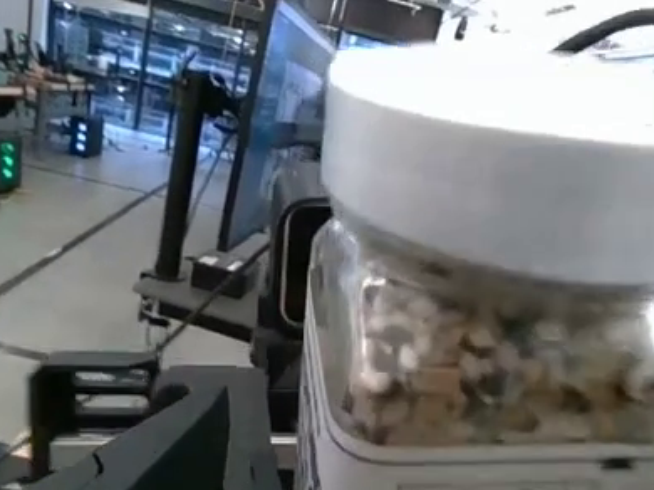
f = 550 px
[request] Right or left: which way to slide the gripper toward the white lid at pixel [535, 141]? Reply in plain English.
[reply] The white lid at pixel [535, 141]? right.
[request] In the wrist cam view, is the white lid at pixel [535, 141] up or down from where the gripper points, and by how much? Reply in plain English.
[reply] Nudge it 2.1 inches up.
